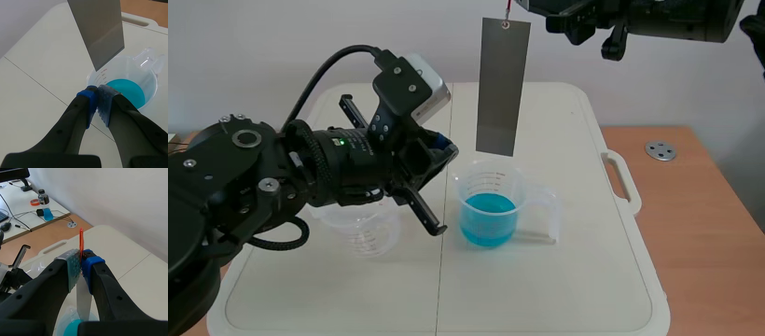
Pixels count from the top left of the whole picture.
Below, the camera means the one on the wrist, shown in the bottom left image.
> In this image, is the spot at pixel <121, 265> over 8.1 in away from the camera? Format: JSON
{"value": true}
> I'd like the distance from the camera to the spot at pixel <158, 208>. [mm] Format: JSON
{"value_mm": 544}
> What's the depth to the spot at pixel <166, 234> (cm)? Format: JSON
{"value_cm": 56}
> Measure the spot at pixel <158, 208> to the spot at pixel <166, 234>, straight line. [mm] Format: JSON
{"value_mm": 119}
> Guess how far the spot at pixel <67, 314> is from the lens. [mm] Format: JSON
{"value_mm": 301}
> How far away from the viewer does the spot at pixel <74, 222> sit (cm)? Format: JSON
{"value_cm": 105}
